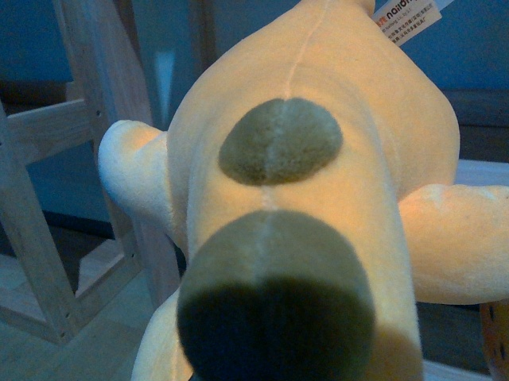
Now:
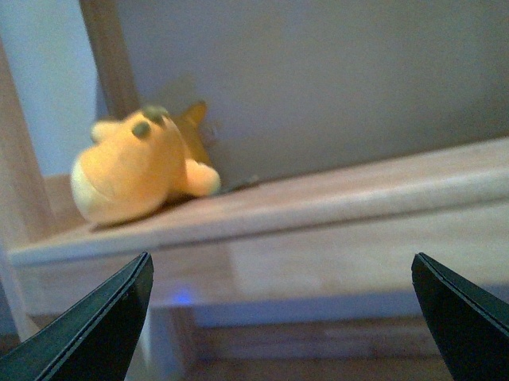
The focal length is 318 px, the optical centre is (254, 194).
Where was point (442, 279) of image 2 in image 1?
on the gripper
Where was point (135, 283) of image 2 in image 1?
on the gripper
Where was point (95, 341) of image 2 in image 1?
on the gripper
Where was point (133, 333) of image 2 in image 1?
on the gripper
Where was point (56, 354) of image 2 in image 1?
on the gripper
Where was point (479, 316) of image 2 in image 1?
on the gripper
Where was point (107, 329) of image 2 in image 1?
on the gripper
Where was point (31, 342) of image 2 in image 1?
on the gripper
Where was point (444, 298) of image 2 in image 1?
on the gripper
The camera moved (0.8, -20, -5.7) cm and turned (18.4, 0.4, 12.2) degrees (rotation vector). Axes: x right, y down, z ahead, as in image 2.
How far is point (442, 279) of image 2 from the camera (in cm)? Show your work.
Same point in image 1: it moves with the camera, so can't triangulate
Estimated depth: about 8.8 cm
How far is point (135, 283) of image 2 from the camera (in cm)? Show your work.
Same point in image 1: it moves with the camera, so can't triangulate
Estimated depth: about 8.7 cm
